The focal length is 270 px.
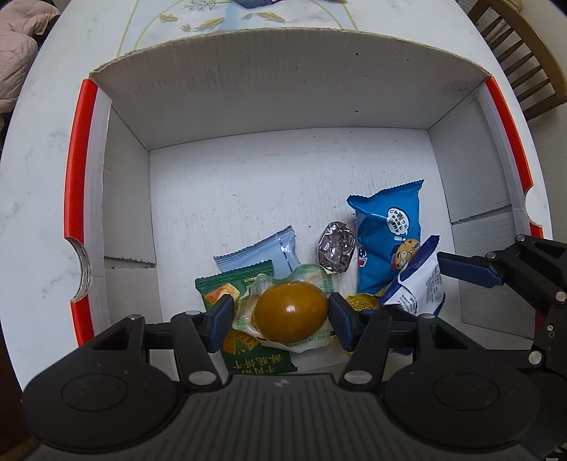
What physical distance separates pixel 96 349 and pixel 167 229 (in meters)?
0.142

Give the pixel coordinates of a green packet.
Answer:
(220, 294)

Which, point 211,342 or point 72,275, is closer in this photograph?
point 211,342

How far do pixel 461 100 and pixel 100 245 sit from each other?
0.928 ft

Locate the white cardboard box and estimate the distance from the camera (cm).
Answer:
(276, 106), 18.0 cm

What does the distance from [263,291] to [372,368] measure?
93 millimetres

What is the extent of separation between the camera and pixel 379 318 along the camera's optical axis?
96 mm

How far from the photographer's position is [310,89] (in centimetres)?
16.4

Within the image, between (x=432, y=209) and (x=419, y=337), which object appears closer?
(x=419, y=337)

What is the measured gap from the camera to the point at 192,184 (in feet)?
0.670

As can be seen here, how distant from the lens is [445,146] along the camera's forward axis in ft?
0.686

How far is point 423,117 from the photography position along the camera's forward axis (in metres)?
0.207

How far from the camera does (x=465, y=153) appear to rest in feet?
0.604

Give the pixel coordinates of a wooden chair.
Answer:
(532, 53)

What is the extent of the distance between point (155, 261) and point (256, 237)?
0.083 meters

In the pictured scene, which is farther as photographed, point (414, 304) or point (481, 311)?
point (481, 311)

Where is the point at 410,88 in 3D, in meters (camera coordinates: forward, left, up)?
(0.163, -0.099, 0.114)

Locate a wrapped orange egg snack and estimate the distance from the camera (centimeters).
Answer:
(291, 312), 13.2 centimeters

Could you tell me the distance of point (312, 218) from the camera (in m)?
0.210

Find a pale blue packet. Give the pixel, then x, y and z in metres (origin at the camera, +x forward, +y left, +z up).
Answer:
(262, 251), at (0.180, 0.012, -0.010)

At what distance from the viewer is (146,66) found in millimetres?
112

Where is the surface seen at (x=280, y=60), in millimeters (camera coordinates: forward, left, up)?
(133, 0, 105)
